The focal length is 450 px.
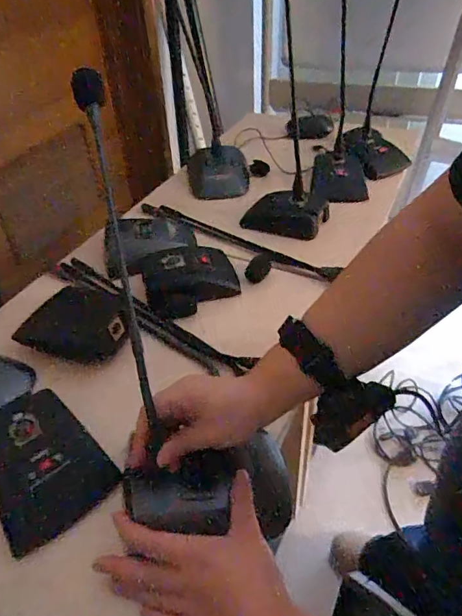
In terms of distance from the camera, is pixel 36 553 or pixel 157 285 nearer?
pixel 36 553

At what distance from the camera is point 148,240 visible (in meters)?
0.68

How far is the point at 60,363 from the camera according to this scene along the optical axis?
555mm

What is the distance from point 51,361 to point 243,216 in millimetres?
413

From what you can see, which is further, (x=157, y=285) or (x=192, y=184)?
(x=192, y=184)

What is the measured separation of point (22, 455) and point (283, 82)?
152.7cm

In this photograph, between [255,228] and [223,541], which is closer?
[223,541]

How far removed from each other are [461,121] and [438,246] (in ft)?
4.14

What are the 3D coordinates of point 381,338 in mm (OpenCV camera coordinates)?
(128, 24, 391)

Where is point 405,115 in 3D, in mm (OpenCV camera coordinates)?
(571, -636, 1444)

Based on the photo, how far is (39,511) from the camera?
0.42 metres

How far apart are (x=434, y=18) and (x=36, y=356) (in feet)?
4.41

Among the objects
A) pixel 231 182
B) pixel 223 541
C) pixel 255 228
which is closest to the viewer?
pixel 223 541

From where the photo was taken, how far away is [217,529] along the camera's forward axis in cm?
37.8

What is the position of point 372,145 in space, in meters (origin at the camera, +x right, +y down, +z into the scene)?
(0.278, -0.324, 0.868)

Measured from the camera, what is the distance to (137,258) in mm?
646

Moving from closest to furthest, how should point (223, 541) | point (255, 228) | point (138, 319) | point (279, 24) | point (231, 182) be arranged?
point (223, 541)
point (138, 319)
point (255, 228)
point (231, 182)
point (279, 24)

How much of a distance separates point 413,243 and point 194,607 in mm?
331

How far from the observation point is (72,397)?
20.98 inches

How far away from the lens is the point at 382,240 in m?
0.39

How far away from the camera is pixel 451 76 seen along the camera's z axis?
1241 mm

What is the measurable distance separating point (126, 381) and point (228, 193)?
18.30 inches

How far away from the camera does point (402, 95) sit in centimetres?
145.0
